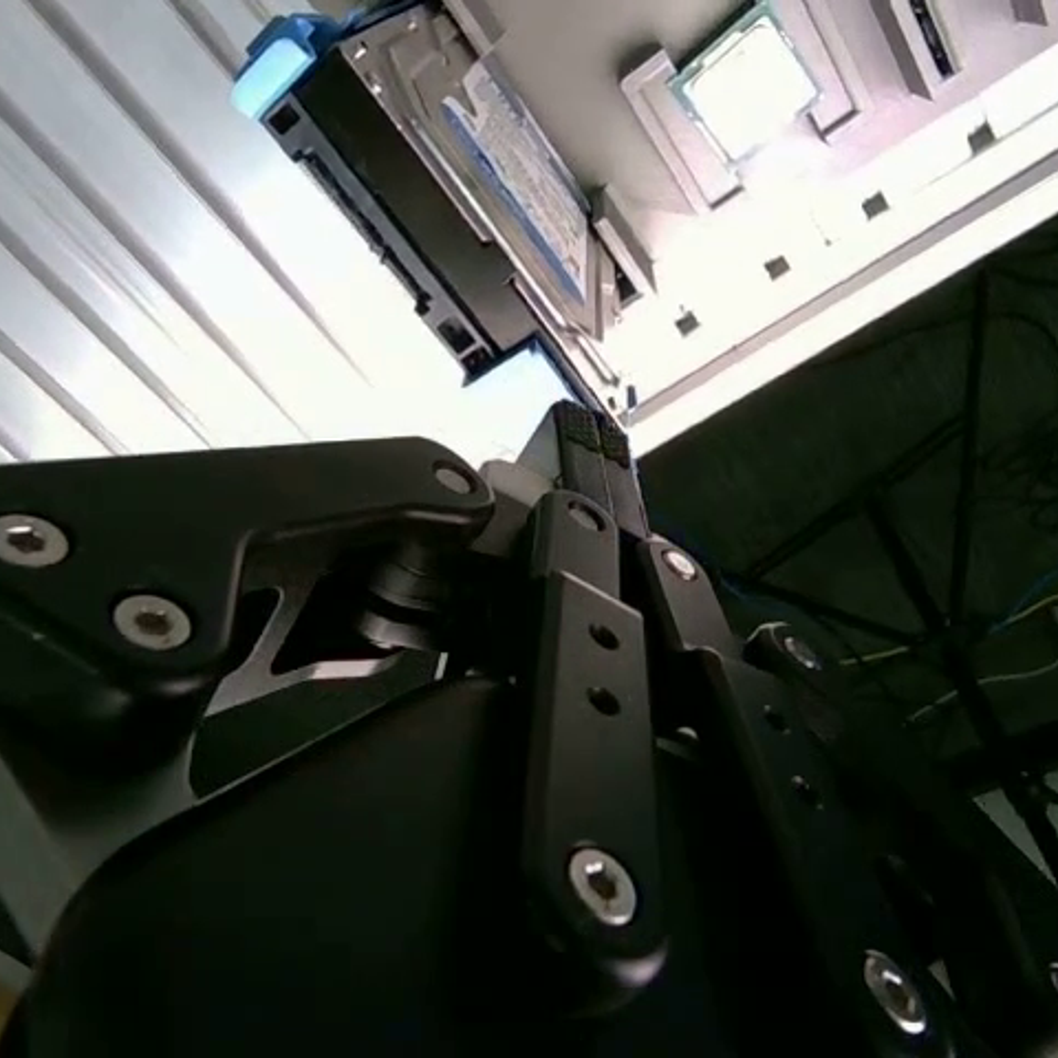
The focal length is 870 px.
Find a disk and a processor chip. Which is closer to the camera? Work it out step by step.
Disk: pixel (486, 186), depth ~ 19.8 cm
Processor chip: pixel (759, 67), depth ~ 27.9 cm
Depths: 19.8 < 27.9
Closer: disk
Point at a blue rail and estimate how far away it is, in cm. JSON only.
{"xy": [289, 58], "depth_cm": 15.4}
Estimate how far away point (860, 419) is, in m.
1.25
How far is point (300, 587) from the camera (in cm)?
9.8
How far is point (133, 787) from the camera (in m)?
0.07
